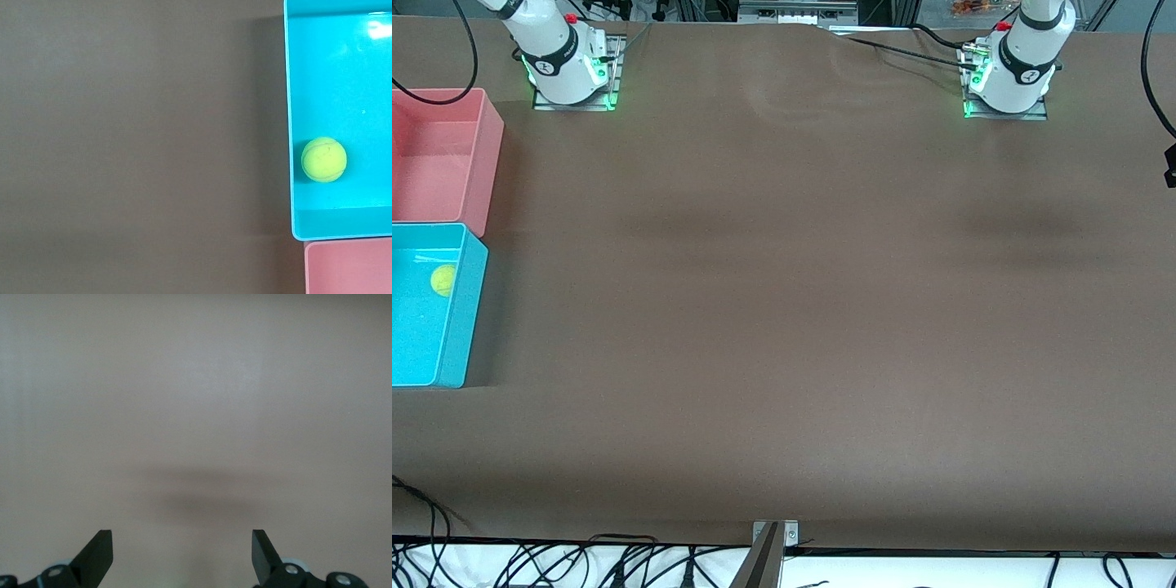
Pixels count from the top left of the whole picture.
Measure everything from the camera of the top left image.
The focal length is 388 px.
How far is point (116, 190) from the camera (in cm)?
62.2
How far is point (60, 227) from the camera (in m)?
0.636
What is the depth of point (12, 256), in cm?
64.7
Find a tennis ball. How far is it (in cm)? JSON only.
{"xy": [324, 159], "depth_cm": 54.4}
